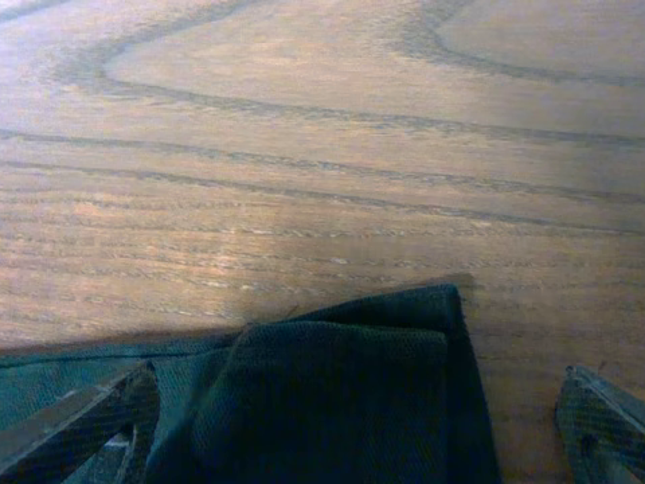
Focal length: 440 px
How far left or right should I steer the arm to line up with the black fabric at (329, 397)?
0.6 centimetres to the left

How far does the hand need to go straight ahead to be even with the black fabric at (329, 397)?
0.7 centimetres

